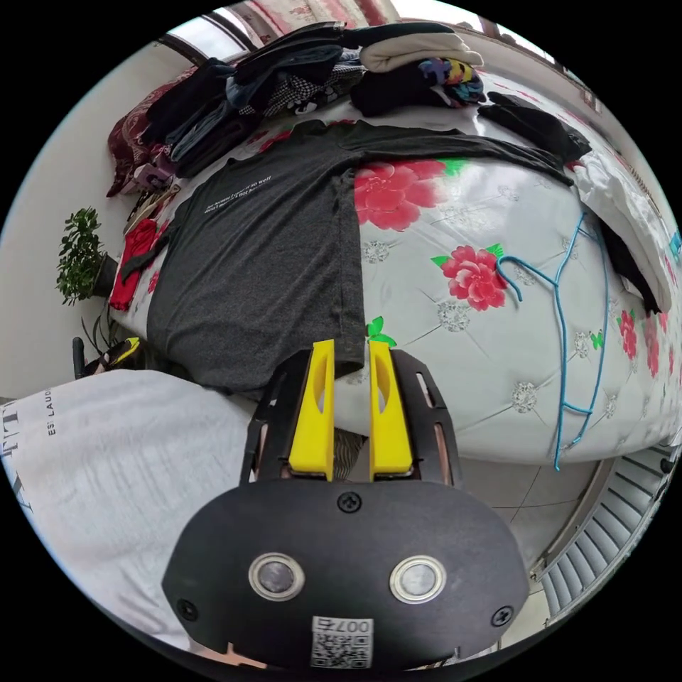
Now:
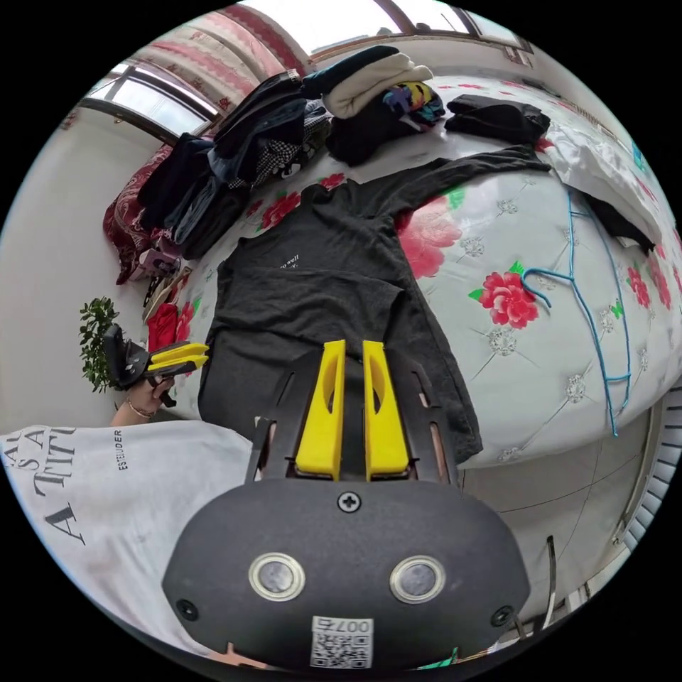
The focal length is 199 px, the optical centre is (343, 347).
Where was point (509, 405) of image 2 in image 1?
[440, 385]
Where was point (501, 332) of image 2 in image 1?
[454, 306]
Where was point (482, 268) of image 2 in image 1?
[456, 238]
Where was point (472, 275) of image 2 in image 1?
[443, 241]
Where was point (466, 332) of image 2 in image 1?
[416, 294]
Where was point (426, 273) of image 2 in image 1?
[395, 226]
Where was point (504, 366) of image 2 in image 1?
[448, 341]
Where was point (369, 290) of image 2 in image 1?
[330, 230]
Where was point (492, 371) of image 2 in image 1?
[432, 343]
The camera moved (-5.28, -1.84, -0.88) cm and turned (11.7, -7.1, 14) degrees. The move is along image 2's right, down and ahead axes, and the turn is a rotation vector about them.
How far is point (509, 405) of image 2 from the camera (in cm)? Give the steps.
In image 1: (440, 385)
Lens distortion: too large to triangulate
Estimated depth: about 16.7 cm
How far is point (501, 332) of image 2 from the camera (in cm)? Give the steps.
In image 1: (454, 306)
Lens distortion: too large to triangulate
Estimated depth: about 18.7 cm
